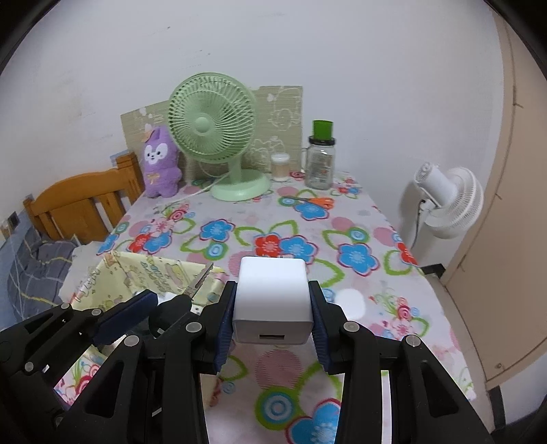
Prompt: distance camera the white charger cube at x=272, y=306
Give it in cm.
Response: It's roughly 9.8cm from the lens.

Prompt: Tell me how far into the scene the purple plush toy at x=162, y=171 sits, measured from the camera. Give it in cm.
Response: It's 53.4cm away.

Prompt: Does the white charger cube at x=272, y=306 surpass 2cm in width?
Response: yes

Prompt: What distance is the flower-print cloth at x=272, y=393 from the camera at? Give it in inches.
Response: Looks like 7.5in.

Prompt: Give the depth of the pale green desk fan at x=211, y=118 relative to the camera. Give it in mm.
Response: Its depth is about 359mm.

